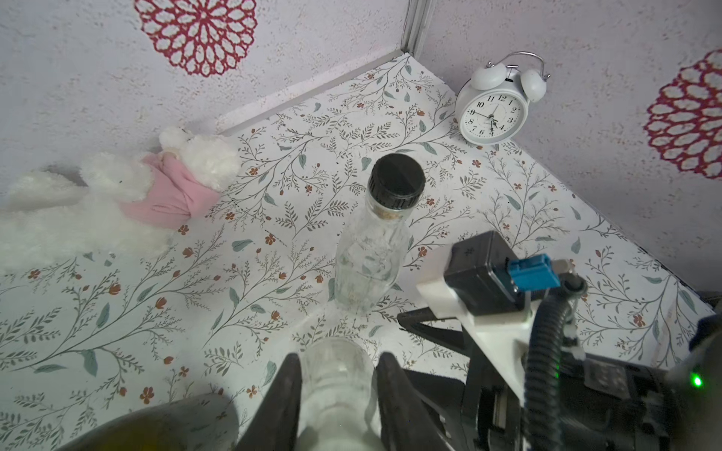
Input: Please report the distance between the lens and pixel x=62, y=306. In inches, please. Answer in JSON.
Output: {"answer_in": 13.7}
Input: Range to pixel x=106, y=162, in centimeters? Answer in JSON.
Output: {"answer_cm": 26.4}
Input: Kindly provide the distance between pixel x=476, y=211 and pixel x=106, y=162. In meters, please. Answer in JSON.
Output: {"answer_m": 0.498}
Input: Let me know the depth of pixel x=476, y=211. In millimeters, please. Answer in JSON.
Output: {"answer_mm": 423}
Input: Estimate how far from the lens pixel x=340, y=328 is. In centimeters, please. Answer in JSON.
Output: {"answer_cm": 34.4}
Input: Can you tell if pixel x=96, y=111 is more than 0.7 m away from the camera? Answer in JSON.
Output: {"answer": false}
